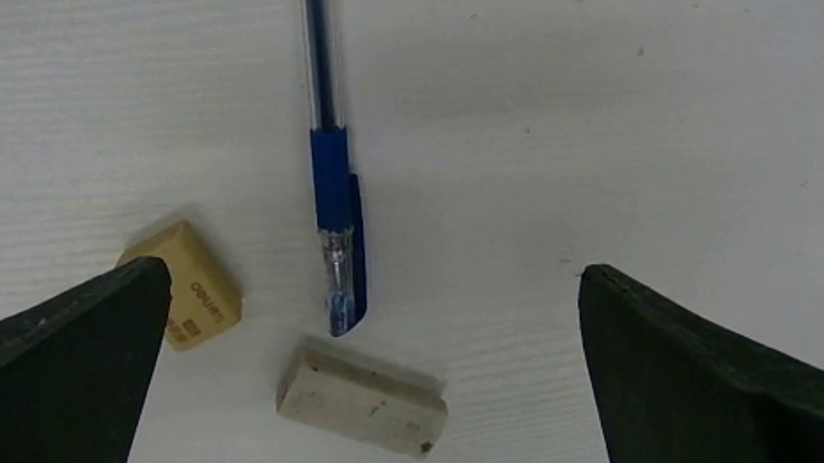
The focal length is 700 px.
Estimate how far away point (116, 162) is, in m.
0.189
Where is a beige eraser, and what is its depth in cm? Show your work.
Location: (208, 298)
Endpoints: (153, 236), (215, 334)
Size in pixels = sqrt((215 - 153)^2 + (334 - 236)^2) = 116 px
True size: about 3.3 cm
Distance = focal length * true size / size in pixels = 700 * 3.3 / 116 = 19.9 cm
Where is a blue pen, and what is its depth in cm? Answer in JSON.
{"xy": [337, 185], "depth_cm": 19.3}
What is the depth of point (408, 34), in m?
0.188
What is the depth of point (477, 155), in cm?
20.4
